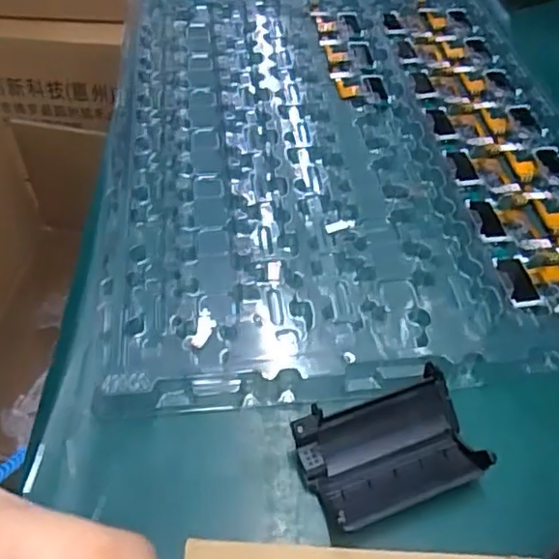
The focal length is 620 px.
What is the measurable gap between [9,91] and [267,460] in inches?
30.03

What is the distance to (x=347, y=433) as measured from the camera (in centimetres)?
27.5

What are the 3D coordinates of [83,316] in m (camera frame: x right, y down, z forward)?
(-0.097, 0.017, 0.309)

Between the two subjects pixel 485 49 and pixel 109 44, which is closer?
pixel 485 49

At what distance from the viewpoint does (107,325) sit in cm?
30.4

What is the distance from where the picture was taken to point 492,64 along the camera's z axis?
0.468 metres

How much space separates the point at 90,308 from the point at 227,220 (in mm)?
91

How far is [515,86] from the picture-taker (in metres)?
0.443

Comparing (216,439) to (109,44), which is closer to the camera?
(216,439)

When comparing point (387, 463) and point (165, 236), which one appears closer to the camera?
point (387, 463)

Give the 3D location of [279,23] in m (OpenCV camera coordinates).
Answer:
(0.000, -0.206, 0.480)

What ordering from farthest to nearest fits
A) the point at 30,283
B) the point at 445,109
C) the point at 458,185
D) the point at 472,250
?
the point at 30,283 → the point at 445,109 → the point at 458,185 → the point at 472,250

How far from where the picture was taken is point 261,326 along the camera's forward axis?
1.024 feet

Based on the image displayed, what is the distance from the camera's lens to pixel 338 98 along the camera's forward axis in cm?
43.1

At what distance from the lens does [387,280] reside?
1.095ft

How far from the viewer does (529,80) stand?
0.441 meters

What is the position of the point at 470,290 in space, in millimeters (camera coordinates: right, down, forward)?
(99, 5, 327)

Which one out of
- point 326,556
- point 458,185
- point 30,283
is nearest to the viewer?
point 326,556

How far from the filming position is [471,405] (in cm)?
30.0

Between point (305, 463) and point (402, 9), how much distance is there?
1.330 ft

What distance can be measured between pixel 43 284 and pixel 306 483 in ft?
2.460

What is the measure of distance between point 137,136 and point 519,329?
0.812 ft

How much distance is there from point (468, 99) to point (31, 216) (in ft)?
2.142
